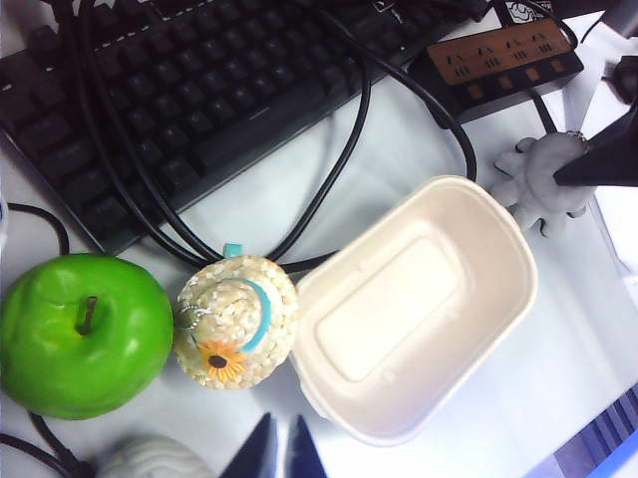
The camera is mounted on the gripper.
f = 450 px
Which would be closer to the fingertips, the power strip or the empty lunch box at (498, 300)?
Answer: The empty lunch box.
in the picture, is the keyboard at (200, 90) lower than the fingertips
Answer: No.
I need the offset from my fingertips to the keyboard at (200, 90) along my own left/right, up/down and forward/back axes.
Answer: 3.0 inches left, 0.8 inches up, 9.6 inches forward.
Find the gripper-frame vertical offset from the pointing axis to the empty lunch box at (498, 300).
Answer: 5.4 inches down.
